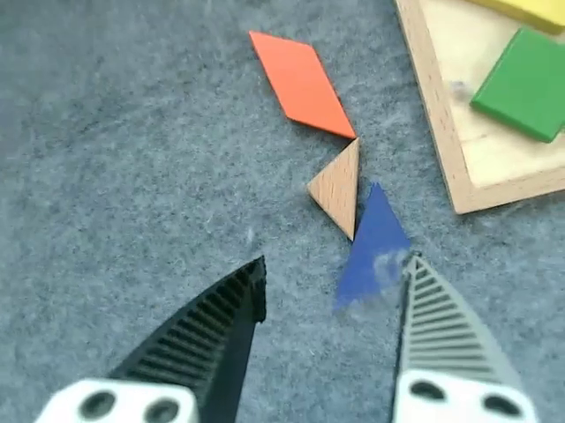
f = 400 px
What depth would a depth sensor at the camera report for the point at x=306, y=24? Give it in cm. Round it. The z-distance from the camera to the point at x=306, y=24 is 20 centimetres.
From the camera, how far is the tray at pixel x=434, y=119? Give it in cm. Round it. The tray at pixel x=434, y=119 sits 18 centimetres from the camera.
Answer this for the image: the green square at pixel x=525, y=84 closer to the camera than the point at x=62, y=293? True or false? true
Distance, the point at x=521, y=114 to the tray at pixel x=434, y=119? Give it in cm. Round it. The real-world distance between the point at x=521, y=114 and the tray at pixel x=434, y=119 is approximately 3 centimetres.
So how far away from us is the blue triangle at pixel x=371, y=239 in this picture? Give it in cm. Round it. The blue triangle at pixel x=371, y=239 has a depth from the camera of 18 centimetres.
Which sits in front relative to the camera, the point at x=294, y=109 or the point at x=521, y=114? In this photo, of the point at x=294, y=109 and the point at x=521, y=114, the one closer to the camera is the point at x=521, y=114.
